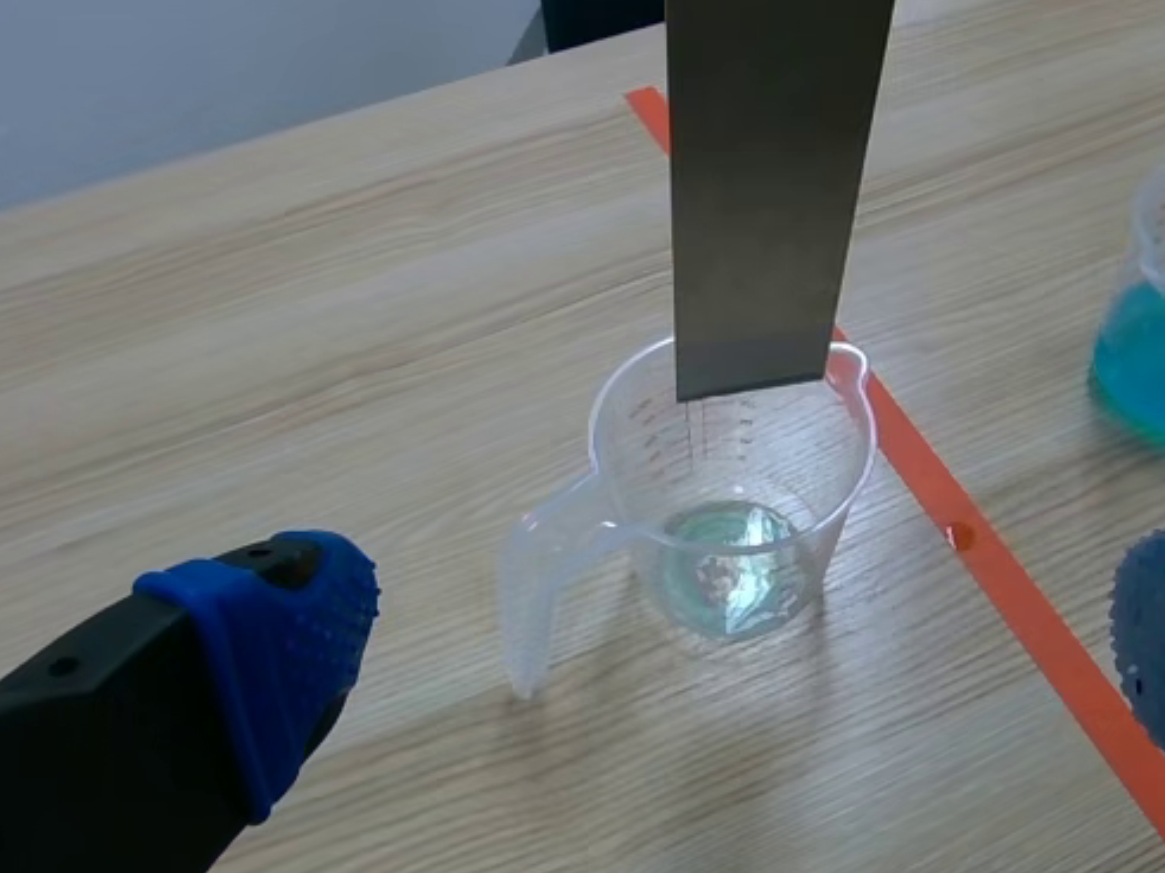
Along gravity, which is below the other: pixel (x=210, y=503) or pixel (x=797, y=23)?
Pixel (x=210, y=503).
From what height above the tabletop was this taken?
32.6 centimetres.
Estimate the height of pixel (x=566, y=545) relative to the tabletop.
7.4 centimetres.
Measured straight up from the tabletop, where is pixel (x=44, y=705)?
26.1 centimetres.
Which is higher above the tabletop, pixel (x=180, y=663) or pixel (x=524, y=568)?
Pixel (x=180, y=663).
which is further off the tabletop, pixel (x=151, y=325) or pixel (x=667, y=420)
Pixel (x=667, y=420).
